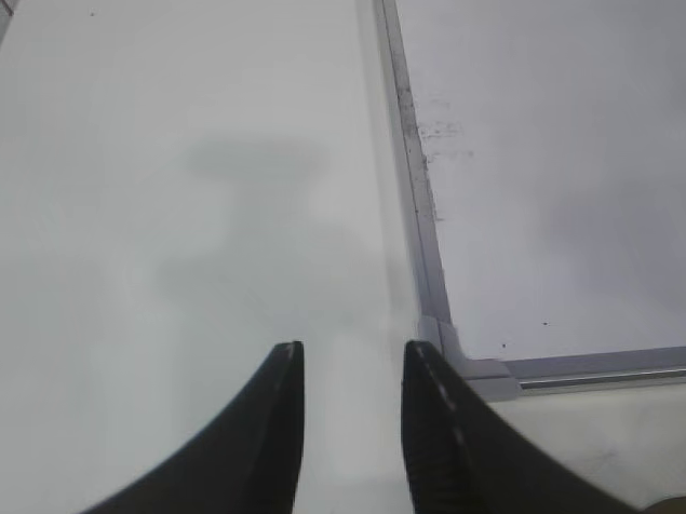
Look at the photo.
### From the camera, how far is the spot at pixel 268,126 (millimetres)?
394 mm

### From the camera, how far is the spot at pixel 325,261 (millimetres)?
330 mm

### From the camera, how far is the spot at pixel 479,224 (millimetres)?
332 mm

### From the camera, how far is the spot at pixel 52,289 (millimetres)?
337 mm

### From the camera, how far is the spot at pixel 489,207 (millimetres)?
337 mm

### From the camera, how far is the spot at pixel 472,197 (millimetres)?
343 mm

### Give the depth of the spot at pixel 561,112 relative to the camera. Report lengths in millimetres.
373 mm

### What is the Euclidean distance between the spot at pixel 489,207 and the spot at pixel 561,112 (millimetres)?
99 mm

